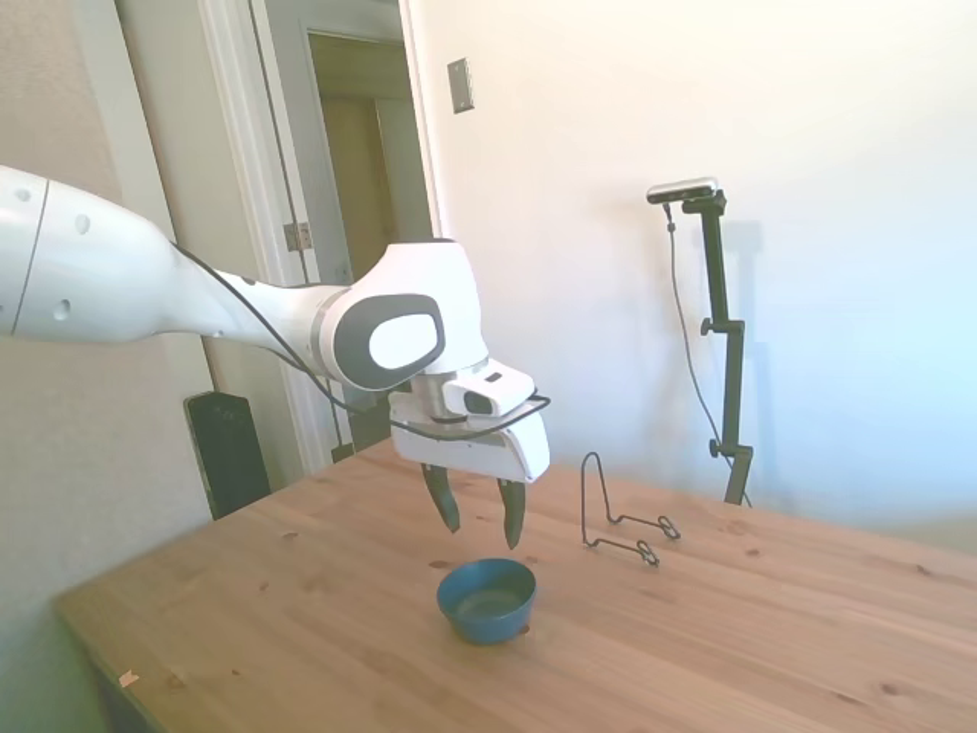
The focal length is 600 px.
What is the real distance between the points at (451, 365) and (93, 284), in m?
0.303
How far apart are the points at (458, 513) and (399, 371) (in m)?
0.260
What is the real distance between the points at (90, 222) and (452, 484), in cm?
45.3
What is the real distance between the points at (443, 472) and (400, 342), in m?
0.220
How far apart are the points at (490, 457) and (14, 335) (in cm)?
40.3
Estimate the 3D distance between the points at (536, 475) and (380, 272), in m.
0.247
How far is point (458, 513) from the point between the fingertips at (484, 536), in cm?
4.5
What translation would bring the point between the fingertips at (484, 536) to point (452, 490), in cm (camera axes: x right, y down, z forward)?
-3.8, -5.0, 1.3
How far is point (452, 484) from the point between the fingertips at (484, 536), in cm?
7.0
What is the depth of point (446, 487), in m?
0.703
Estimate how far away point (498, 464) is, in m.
0.617
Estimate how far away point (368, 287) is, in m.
0.539
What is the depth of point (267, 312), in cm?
58.3
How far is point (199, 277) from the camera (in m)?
0.526
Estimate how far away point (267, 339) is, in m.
0.590
